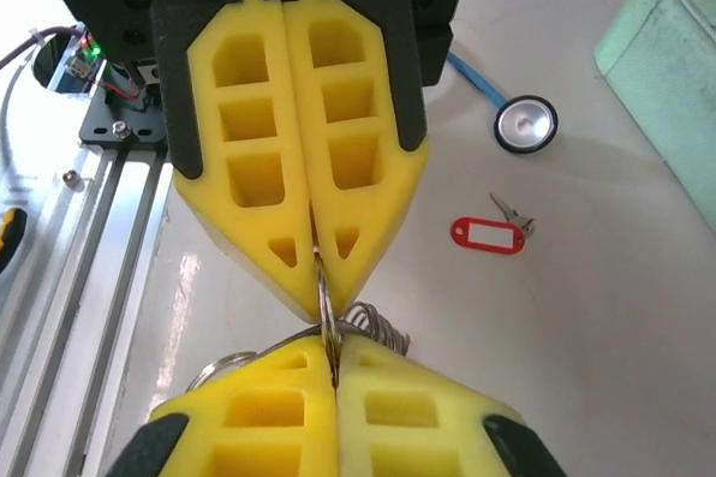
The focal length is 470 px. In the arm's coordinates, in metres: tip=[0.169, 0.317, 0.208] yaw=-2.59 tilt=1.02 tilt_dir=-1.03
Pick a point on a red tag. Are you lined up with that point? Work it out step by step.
Red tag: pixel (488, 233)
Where the gripper would land if lowered vertically: (325, 438)
Error right in the image ≈ 0.109 m
Error up in the image ≈ 0.126 m
Image right, in the arm's axes = (cos(yaw), sin(yaw)) = (cos(-2.59), sin(-2.59)) = (-0.852, -0.524)
Image up, in the arm's axes = (-sin(yaw), cos(yaw)) = (0.524, -0.852)
Move = error right × image right + error up × image up = 0.109 × (-0.852, -0.524) + 0.126 × (0.524, -0.852) = (-0.027, -0.164) m
Target = tip + move = (0.169, 0.317) + (-0.027, -0.164) = (0.142, 0.153) m
Length of the move = √((-0.027)² + (-0.164)²) = 0.166 m
Lined up (within 0.02 m)? 0.166 ≥ 0.02, so no
